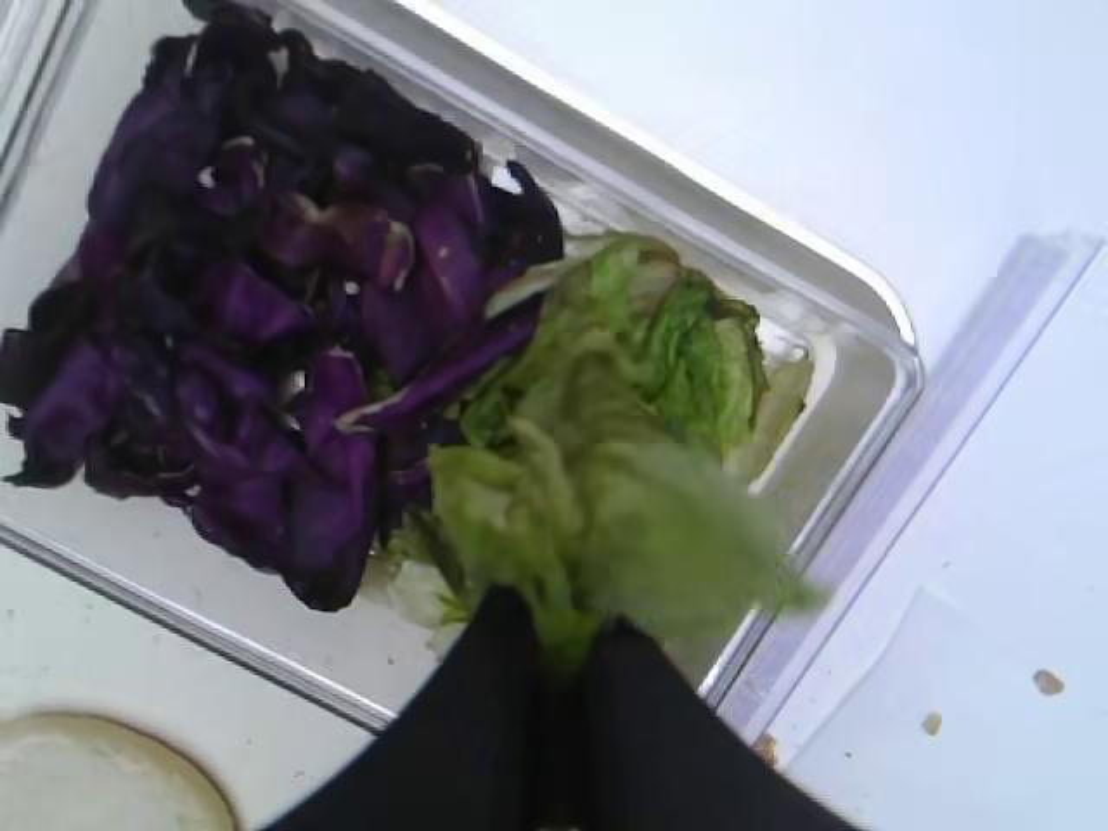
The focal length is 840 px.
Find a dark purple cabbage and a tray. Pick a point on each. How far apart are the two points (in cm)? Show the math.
Dark purple cabbage: at (260, 333), depth ≈ 20.5 cm
Tray: at (359, 658), depth ≈ 24.5 cm
Difference in the image plane ≈ 9.3 cm
Depth difference = 24.5 − 20.5 = 4.0 cm
Straight-line distance = √(difference in the image plane² + depth difference²) = √(9.3² + 4.0²) = 10.1 cm
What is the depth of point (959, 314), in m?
0.228
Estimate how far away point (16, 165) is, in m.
0.223
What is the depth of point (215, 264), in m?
0.200
